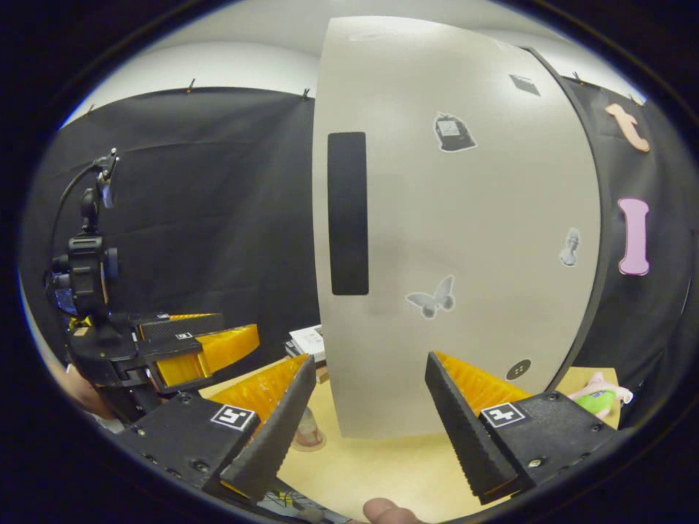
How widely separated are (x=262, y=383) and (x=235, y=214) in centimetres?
93.9

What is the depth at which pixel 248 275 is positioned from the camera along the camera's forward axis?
2.883ft

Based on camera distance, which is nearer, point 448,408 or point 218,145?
point 448,408

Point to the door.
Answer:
(449,240)

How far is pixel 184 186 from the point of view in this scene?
35.98 inches

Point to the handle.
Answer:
[349,213]

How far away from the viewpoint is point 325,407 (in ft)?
1.603

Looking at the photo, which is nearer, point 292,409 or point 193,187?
point 292,409

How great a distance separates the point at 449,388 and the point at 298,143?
1.007 meters

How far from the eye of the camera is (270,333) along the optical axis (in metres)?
0.890

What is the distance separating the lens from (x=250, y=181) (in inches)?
33.81

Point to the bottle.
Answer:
(309, 429)

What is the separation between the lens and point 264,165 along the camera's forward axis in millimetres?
848

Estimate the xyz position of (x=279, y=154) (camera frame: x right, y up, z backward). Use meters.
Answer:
(-0.292, 0.502, -0.838)

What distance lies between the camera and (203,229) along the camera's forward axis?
921 mm

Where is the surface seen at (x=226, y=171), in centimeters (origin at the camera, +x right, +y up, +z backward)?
(-55.8, 46.4, -87.1)

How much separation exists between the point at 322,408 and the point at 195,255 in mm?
922

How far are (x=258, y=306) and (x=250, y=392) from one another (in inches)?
34.18

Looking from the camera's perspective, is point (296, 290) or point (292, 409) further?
point (296, 290)

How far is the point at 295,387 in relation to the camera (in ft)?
0.342
